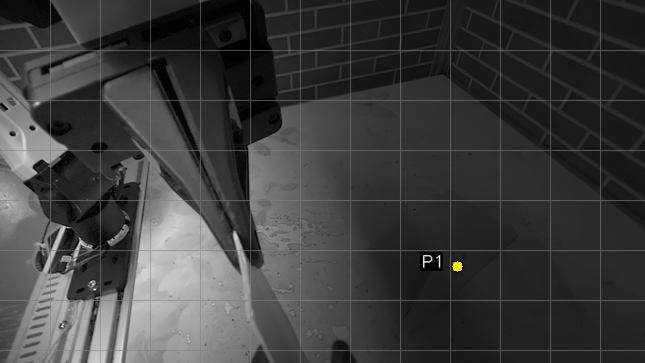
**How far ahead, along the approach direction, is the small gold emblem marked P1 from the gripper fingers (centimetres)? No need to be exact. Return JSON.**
{"estimate_cm": 25}

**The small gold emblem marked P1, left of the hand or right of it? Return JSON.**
{"estimate": "right"}

